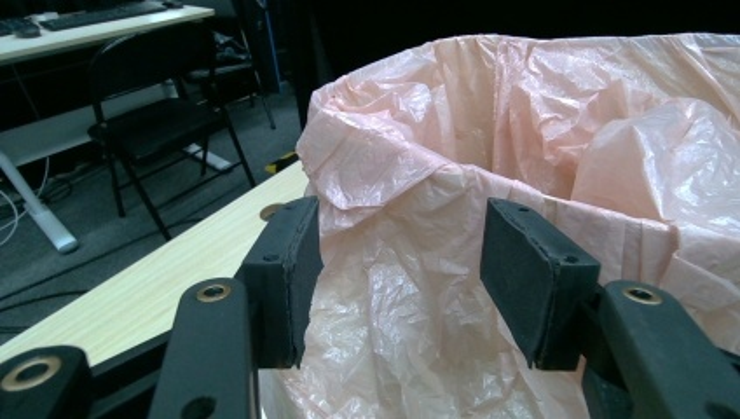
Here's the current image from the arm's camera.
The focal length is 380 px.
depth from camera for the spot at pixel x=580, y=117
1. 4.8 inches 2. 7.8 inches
2
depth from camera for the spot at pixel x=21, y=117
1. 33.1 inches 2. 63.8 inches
2
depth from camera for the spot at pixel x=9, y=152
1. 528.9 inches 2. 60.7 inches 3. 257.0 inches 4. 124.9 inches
2
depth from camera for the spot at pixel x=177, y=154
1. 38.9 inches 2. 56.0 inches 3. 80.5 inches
3
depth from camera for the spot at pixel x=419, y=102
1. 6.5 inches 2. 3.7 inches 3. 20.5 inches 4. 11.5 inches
1
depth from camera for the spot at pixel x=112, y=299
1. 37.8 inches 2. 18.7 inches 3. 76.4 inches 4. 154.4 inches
2
